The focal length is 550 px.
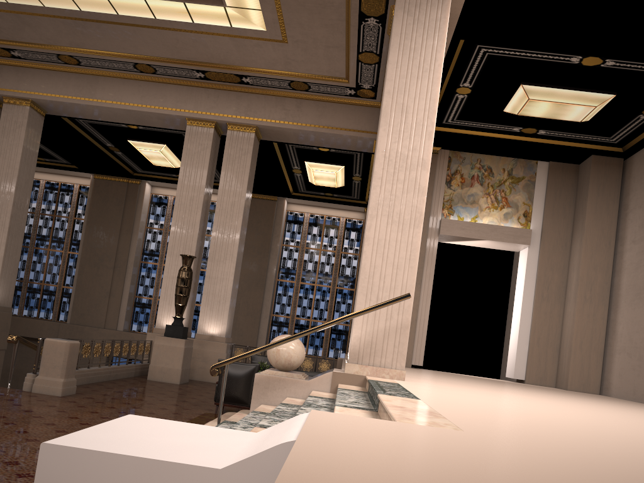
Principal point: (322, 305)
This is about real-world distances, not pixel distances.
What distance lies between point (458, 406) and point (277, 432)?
7.07ft

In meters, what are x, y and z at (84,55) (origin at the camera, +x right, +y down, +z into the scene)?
(-5.61, -5.89, 13.09)

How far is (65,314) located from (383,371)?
58.4ft

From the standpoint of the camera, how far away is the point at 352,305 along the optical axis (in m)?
20.7

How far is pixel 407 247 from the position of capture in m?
6.89

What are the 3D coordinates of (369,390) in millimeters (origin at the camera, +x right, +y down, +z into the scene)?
(498, 900, 5812)

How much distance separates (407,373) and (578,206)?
6864 mm

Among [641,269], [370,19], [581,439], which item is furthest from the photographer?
[641,269]

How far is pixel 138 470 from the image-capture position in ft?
6.54

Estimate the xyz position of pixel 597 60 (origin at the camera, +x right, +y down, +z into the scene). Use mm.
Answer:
(4549, -4032, 9140)

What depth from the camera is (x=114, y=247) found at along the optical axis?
20.5 metres

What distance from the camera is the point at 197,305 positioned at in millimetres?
20919

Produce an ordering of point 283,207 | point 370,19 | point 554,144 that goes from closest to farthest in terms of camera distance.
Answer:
point 370,19
point 554,144
point 283,207

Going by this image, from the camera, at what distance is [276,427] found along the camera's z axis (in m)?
2.65

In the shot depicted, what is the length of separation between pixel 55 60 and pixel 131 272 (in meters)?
8.46

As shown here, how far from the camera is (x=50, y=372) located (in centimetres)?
813

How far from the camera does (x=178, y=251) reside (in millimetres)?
13590

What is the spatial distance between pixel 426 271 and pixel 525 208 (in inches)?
112

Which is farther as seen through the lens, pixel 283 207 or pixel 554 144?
pixel 283 207

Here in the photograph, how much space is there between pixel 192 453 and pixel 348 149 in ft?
43.2

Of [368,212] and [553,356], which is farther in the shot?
[553,356]

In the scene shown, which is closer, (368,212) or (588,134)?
(368,212)

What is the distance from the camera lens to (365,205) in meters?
20.1
